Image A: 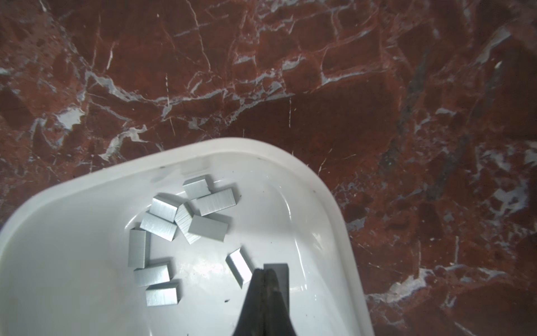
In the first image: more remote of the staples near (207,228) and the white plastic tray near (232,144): the staples
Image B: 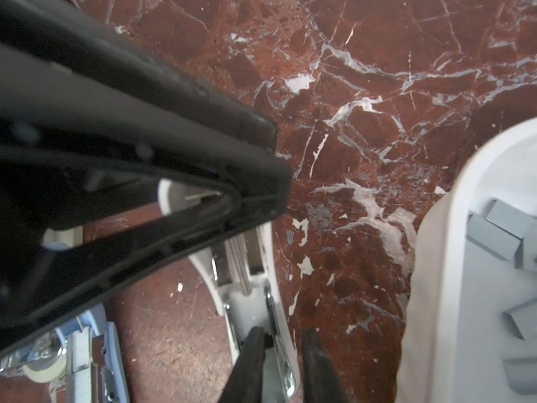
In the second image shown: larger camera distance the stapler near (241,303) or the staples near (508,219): the staples
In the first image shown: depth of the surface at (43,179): 0.150 meters
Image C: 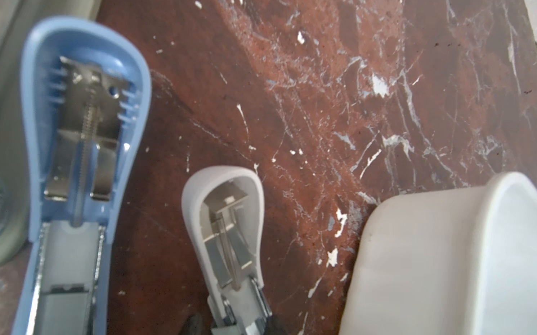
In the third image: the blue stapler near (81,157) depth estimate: 0.065 meters
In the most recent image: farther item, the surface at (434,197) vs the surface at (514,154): the surface at (514,154)
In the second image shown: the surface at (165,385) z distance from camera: 0.154 meters
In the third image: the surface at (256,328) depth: 0.101 meters
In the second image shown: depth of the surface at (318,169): 0.166 meters
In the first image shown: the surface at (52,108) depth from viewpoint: 0.147 meters
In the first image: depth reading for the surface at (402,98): 0.141 meters
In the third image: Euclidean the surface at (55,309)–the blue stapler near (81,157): 0.043 meters
